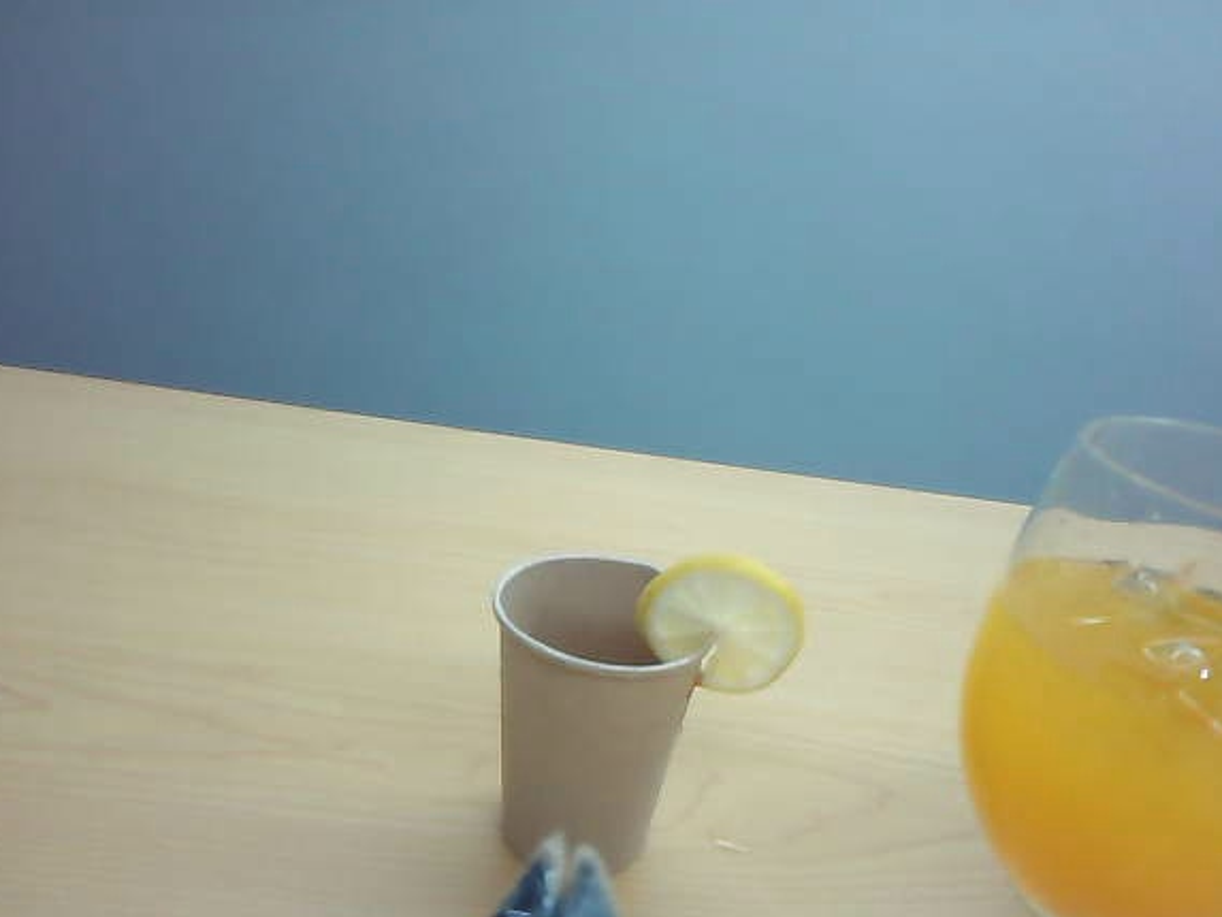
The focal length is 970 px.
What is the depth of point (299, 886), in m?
0.315
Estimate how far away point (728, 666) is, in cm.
31.3
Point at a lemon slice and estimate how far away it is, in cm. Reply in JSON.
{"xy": [724, 619], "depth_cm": 30.7}
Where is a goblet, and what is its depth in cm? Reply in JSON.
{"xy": [1146, 728], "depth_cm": 16.6}
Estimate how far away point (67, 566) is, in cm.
47.7
